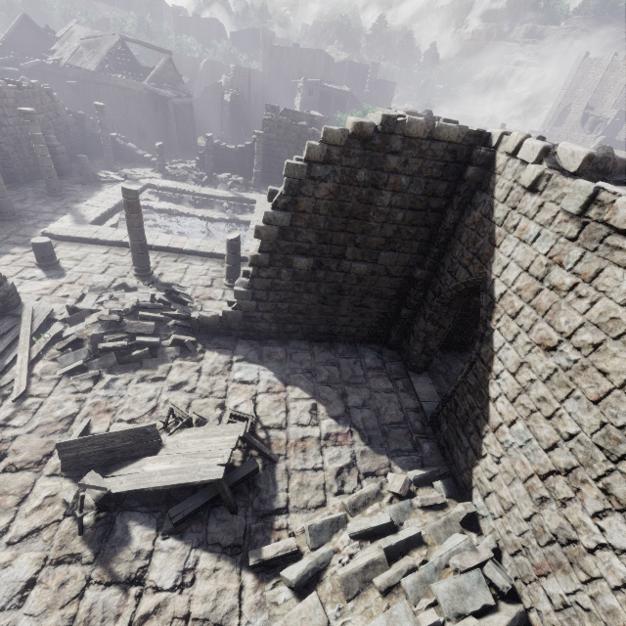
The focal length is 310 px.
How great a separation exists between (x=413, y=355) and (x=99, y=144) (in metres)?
27.8

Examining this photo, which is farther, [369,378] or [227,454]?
[369,378]

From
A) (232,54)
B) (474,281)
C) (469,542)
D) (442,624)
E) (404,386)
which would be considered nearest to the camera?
(442,624)

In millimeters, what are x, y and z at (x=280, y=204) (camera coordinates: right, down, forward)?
(-847, -2795, 8094)

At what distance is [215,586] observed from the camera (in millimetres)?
5418

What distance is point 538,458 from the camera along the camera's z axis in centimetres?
538

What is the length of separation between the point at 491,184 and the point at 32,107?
971 inches

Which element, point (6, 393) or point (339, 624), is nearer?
point (339, 624)

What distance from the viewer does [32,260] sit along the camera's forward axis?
39.3ft

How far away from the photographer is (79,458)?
644cm

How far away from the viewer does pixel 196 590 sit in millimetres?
5324

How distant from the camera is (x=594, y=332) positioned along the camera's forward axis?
15.2ft

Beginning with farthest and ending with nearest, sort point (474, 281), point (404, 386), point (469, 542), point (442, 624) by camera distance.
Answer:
point (404, 386) → point (474, 281) → point (469, 542) → point (442, 624)

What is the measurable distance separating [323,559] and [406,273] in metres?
7.38

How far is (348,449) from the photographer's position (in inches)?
310

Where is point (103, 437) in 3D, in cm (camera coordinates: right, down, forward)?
(-438, 260, 654)

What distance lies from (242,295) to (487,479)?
767 centimetres

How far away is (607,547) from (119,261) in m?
15.6

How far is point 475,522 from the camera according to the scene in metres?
6.66

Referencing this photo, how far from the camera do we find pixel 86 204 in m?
15.9

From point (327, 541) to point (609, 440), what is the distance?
16.1 feet

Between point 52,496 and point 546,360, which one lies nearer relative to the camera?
point 546,360

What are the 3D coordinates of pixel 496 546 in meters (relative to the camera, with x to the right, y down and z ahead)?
(3.51, 4.46, 5.99)
